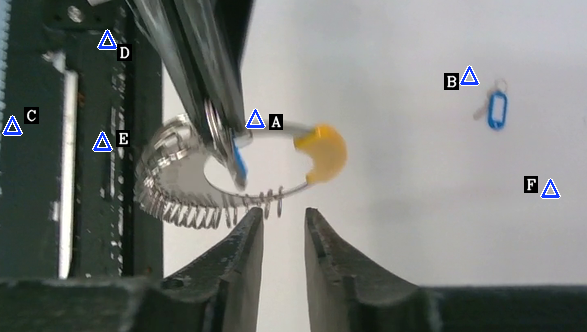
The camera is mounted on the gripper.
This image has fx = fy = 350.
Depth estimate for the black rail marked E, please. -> 0.361 m, roughly.
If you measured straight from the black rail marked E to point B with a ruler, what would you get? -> Close to 0.435 m.
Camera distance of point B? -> It's roughly 0.440 m from the lens.
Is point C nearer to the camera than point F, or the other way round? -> It's point C.
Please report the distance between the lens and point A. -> 0.390 m.
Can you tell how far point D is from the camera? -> The depth is 0.377 m.
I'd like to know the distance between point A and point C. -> Around 0.247 m.
